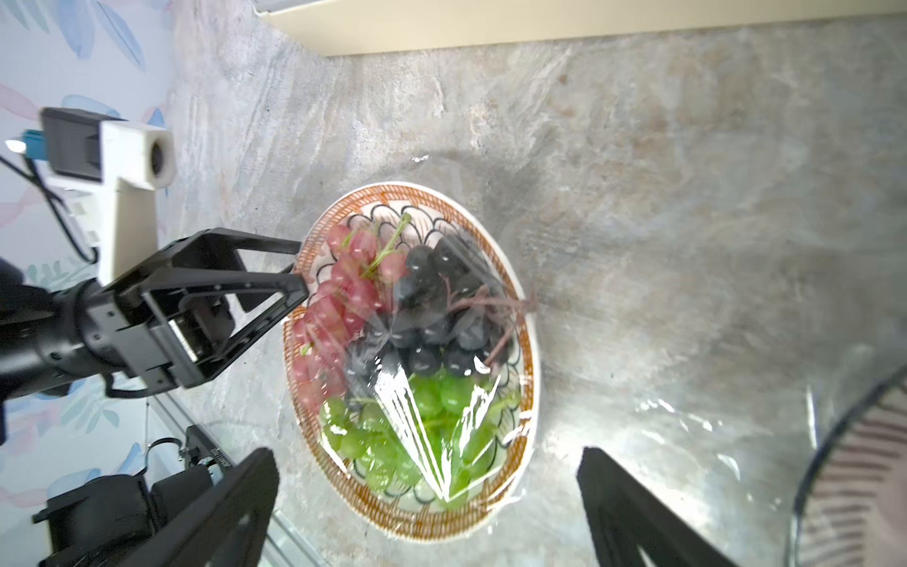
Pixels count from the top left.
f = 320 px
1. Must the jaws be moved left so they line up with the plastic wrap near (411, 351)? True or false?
True.
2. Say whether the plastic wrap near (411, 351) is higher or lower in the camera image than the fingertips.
Higher.
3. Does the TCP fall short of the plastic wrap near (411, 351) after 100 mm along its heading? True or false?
False.
